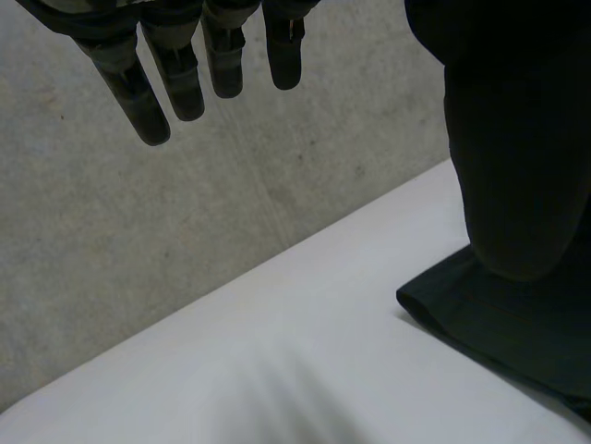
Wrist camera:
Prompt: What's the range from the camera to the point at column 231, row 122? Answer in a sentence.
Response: Looking through the camera, the point at column 231, row 122 is about 667 mm away.

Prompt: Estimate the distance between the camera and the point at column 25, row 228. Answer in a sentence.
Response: The distance from the camera to the point at column 25, row 228 is 568 mm.

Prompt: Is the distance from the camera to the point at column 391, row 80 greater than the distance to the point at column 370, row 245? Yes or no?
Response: Yes.

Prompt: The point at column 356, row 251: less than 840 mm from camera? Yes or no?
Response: Yes.

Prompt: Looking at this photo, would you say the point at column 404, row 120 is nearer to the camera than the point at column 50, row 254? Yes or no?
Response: No.

